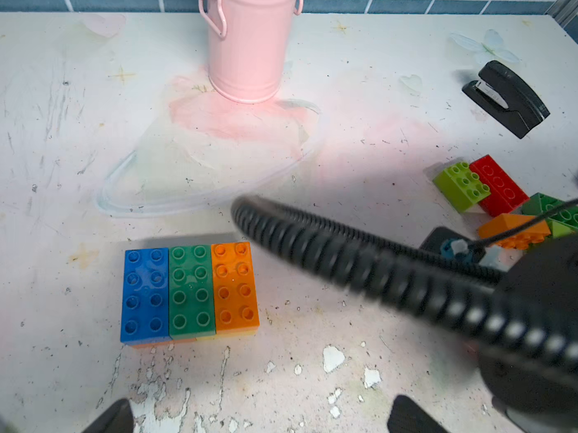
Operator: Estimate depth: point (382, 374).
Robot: about 234 millimetres
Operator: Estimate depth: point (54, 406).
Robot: about 174 millimetres
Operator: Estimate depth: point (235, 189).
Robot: about 288 millimetres
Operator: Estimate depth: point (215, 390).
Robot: about 202 millimetres
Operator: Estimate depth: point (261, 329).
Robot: about 230 millimetres
